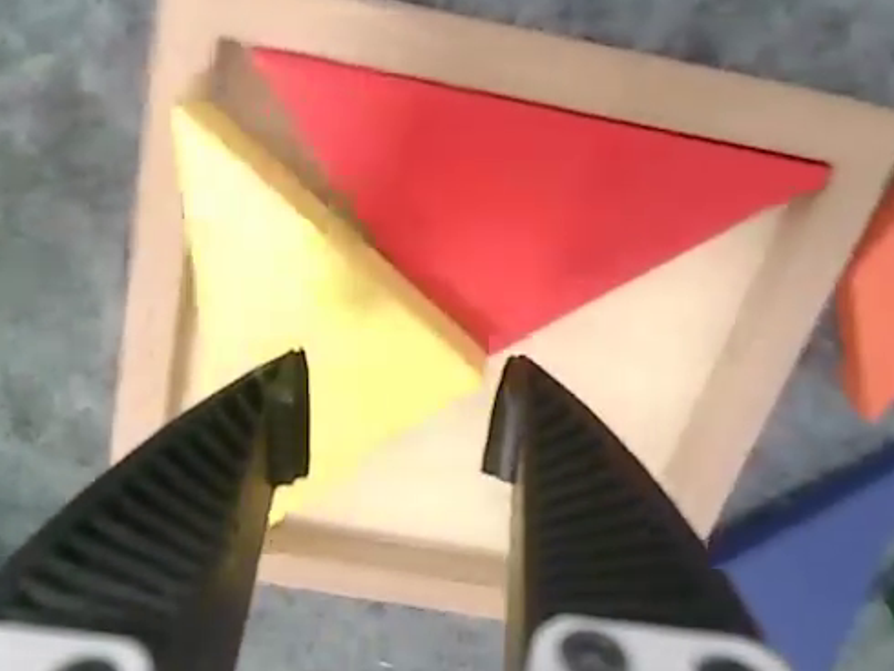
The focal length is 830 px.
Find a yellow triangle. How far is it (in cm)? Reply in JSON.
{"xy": [287, 276], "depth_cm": 14.6}
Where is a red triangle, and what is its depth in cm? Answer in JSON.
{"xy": [517, 210], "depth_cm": 14.0}
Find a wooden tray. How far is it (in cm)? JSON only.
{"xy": [708, 330], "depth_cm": 15.8}
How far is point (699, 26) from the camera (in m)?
0.14
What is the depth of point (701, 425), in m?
0.16
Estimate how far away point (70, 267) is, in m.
0.16
